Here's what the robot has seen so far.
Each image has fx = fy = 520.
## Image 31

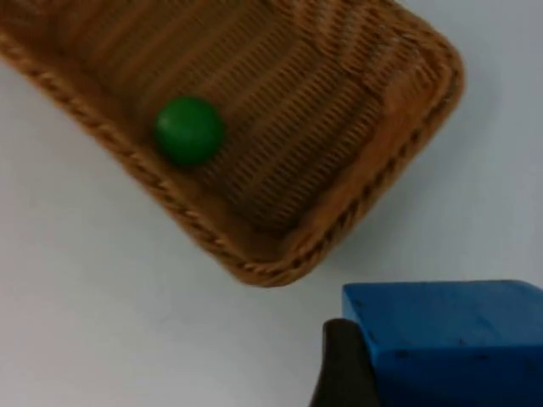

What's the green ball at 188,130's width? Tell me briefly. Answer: Roughly 1.7 inches.
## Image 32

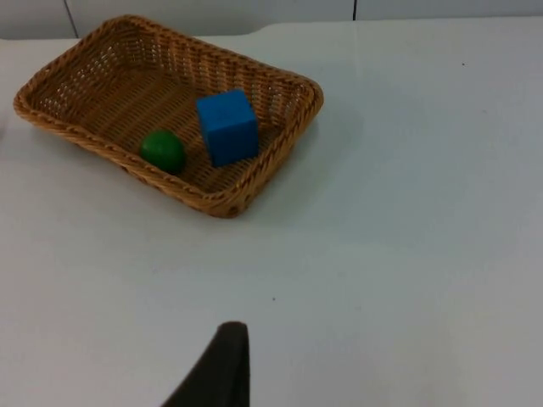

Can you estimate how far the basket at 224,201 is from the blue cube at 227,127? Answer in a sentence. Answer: The distance is about 3.6 inches.
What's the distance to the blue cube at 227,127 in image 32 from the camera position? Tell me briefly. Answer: Around 19.5 inches.
